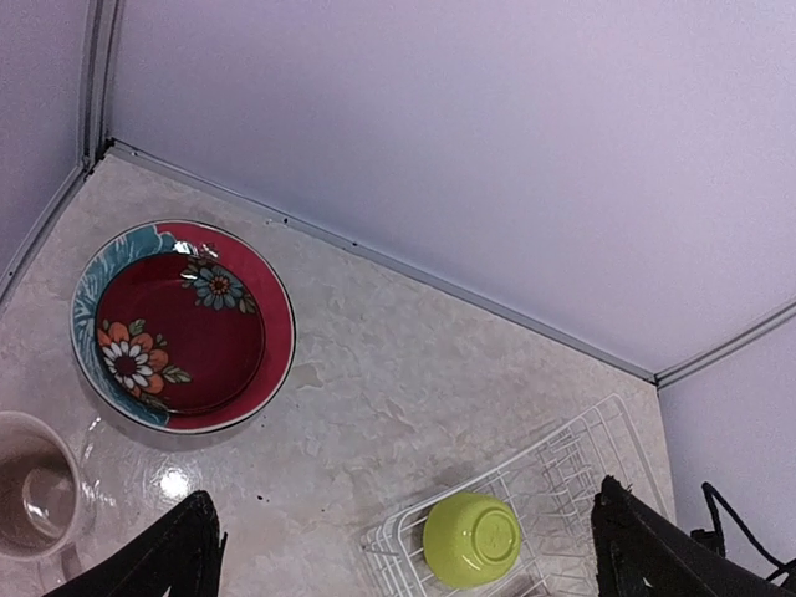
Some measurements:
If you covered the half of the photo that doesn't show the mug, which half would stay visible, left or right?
left
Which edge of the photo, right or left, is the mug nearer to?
left
